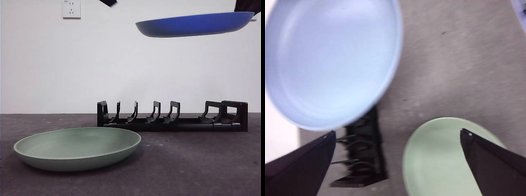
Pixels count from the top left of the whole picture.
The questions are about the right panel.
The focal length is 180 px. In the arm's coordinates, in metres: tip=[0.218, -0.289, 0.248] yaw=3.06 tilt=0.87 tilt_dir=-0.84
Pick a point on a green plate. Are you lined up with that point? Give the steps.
Green plate: pixel (448, 159)
Where the gripper would land, going straight down: (487, 134)
Offset right in the picture: about -0.076 m
Offset up in the picture: about -0.045 m
Picture right, in the arm's axes = (cos(yaw), sin(yaw)) = (cos(3.06), sin(3.06)) = (-0.997, 0.082)
Picture up, in the arm's axes = (-sin(yaw), cos(yaw)) = (-0.082, -0.997)
Move = offset right * picture right + offset up * picture up = -0.076 * (-0.997, 0.082) + (-0.045) * (-0.082, -0.997) = (0.079, 0.039) m
New position = tip + move = (0.218, -0.289) + (0.079, 0.039) = (0.297, -0.250) m
Length of the move = sqrt(0.079^2 + 0.039^2) = 0.088 m
Lined up (within 0.02 m)? 0.088 >= 0.02, so no
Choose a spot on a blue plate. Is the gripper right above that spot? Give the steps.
Blue plate: pixel (332, 61)
Where the gripper would land, going straight down: (487, 134)
Offset right in the picture: about -0.143 m
Offset up in the picture: about 0.104 m
Picture right, in the arm's axes = (cos(yaw), sin(yaw)) = (cos(3.06), sin(3.06)) = (-0.997, 0.082)
Picture up, in the arm's axes = (-sin(yaw), cos(yaw)) = (-0.082, -0.997)
Move = offset right * picture right + offset up * picture up = -0.143 * (-0.997, 0.082) + 0.104 * (-0.082, -0.997) = (0.134, -0.115) m
New position = tip + move = (0.218, -0.289) + (0.134, -0.115) = (0.352, -0.404) m
Length of the move = sqrt(0.134^2 + (-0.115)^2) = 0.177 m
Lined up (within 0.02 m)? 0.177 >= 0.02, so no
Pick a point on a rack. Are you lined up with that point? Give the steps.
Rack: pixel (363, 155)
Where the gripper would land, going straight down: (487, 134)
Offset right in the picture: about -0.285 m
Offset up in the picture: about -0.047 m
Picture right, in the arm's axes = (cos(yaw), sin(yaw)) = (cos(3.06), sin(3.06)) = (-0.997, 0.082)
Picture up, in the arm's axes = (-sin(yaw), cos(yaw)) = (-0.082, -0.997)
Move = offset right * picture right + offset up * picture up = -0.285 * (-0.997, 0.082) + (-0.047) * (-0.082, -0.997) = (0.288, 0.023) m
New position = tip + move = (0.218, -0.289) + (0.288, 0.023) = (0.506, -0.266) m
Length of the move = sqrt(0.288^2 + 0.023^2) = 0.289 m
Lined up (within 0.02 m)? 0.289 >= 0.02, so no
